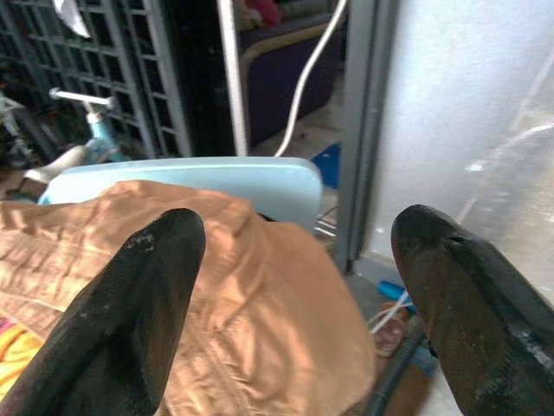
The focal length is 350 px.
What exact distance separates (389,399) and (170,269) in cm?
85.2

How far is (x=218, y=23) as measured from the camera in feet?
3.325

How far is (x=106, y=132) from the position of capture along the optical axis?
1207 millimetres

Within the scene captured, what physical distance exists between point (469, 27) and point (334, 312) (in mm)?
555

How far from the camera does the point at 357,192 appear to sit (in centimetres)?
86.0

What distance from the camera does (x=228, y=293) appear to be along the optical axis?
0.227 meters

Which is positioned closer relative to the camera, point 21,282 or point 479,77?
point 21,282

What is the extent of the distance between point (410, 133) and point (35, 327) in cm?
72.1

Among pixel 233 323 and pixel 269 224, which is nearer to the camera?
pixel 233 323

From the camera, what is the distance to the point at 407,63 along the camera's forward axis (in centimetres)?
67.4

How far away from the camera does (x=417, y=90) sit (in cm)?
69.1

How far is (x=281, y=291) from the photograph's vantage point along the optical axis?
0.814 feet

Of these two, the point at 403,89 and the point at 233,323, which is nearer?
the point at 233,323

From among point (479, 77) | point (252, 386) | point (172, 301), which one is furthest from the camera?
point (479, 77)

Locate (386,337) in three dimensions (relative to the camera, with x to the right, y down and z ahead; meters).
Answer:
(0.261, 0.315, 0.857)

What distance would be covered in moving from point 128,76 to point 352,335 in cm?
110.9

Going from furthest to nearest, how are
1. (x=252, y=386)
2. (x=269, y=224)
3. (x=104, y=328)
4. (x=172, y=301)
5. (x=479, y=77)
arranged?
(x=479, y=77)
(x=269, y=224)
(x=252, y=386)
(x=172, y=301)
(x=104, y=328)

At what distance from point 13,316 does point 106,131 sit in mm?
1121

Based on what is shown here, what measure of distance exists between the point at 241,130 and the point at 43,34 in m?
0.851

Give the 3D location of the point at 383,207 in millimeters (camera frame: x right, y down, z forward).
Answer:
(262, -1, 886)

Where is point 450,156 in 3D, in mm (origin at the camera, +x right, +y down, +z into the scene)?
(351, -105, 721)

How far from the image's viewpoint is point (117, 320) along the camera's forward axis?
58 millimetres

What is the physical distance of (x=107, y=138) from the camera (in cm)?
121.6
